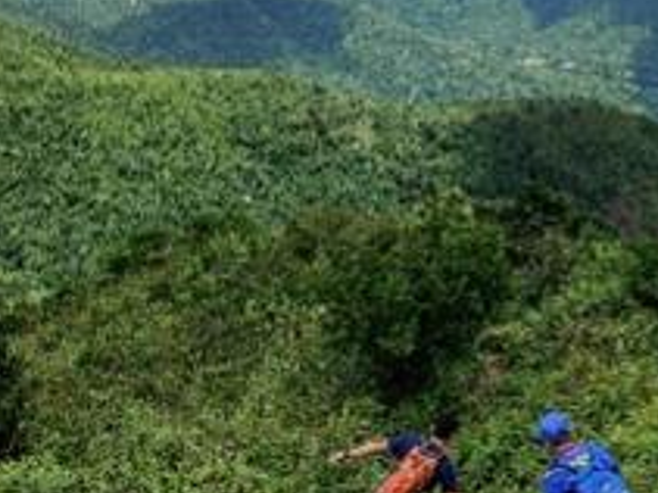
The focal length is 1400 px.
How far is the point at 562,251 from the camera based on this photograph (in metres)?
53.0

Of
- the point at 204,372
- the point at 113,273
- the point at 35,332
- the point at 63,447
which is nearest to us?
the point at 63,447

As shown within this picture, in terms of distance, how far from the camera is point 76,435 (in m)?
35.7

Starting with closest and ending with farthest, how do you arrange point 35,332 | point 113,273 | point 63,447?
point 63,447
point 35,332
point 113,273

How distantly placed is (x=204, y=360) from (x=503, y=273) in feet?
31.5

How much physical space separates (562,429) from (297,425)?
20154 mm

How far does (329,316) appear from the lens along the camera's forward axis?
131 ft

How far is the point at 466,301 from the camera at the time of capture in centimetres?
3624

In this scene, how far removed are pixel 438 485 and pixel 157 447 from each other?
592 inches

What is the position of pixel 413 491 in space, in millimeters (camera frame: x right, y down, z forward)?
(978, 2744, 16138)

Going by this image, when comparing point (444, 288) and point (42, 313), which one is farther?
point (42, 313)

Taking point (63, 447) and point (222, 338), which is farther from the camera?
point (222, 338)

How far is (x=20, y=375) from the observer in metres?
43.4

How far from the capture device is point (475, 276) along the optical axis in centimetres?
3670

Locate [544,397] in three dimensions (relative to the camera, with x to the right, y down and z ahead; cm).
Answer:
(462, 330, 3034)

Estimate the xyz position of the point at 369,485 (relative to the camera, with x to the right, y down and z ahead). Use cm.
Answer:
(73, 388, 2361)

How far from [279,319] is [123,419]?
1054cm

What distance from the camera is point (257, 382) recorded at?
128 feet

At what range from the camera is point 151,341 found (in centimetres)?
4750

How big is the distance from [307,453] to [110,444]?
6307 mm

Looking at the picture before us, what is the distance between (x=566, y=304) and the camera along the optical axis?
134 ft

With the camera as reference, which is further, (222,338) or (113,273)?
(113,273)

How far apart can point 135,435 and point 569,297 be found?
1423cm
